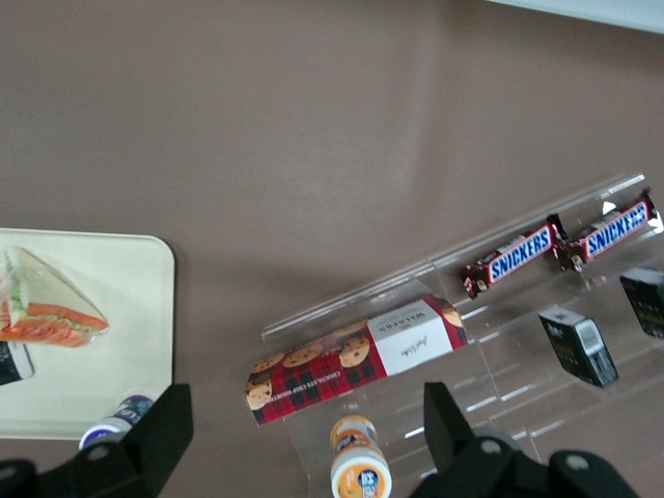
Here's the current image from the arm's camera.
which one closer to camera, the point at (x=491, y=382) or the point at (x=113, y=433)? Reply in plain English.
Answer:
Looking at the point at (x=491, y=382) and the point at (x=113, y=433), what sits nearer the lens is the point at (x=113, y=433).
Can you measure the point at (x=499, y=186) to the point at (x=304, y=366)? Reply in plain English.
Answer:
From the point at (x=499, y=186) to the point at (x=304, y=366) it is 13.1 inches.
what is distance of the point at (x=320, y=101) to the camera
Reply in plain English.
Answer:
The depth of the point at (x=320, y=101) is 19.7 inches.
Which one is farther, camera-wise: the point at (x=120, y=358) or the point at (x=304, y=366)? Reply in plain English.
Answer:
Between the point at (x=120, y=358) and the point at (x=304, y=366), the one lying at greater depth is the point at (x=120, y=358).
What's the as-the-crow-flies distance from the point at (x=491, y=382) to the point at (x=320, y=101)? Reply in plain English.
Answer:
The segment joining the point at (x=491, y=382) and the point at (x=320, y=101) has a length of 16.9 inches.
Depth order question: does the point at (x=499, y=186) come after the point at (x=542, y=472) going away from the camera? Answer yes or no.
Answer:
Yes.
